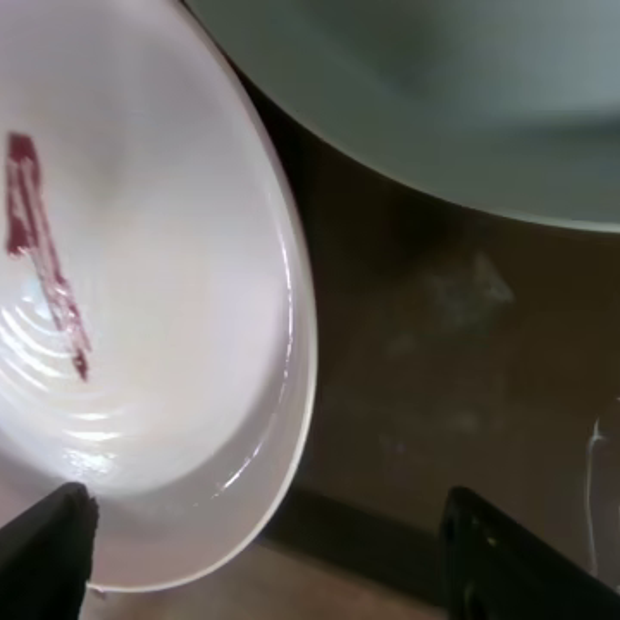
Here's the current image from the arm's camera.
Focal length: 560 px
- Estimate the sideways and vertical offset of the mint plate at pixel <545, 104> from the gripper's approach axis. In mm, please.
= 55 to the right, 62 up
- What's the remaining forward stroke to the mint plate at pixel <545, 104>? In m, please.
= 0.044
